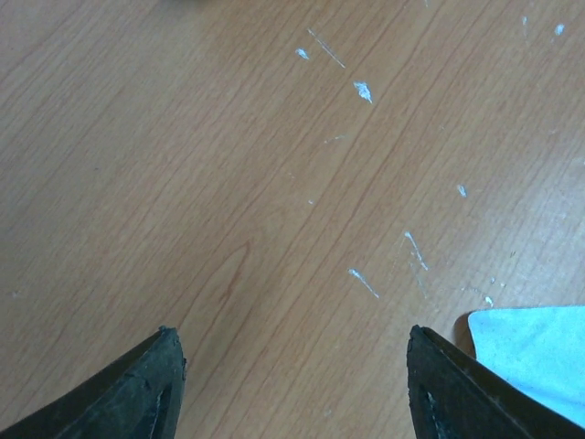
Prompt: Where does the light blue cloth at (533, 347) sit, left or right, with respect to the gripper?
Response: right

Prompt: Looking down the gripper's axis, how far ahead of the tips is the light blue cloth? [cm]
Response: 5.2

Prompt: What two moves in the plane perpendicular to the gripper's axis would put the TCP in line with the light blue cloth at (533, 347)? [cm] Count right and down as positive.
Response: 11.0, 4.9

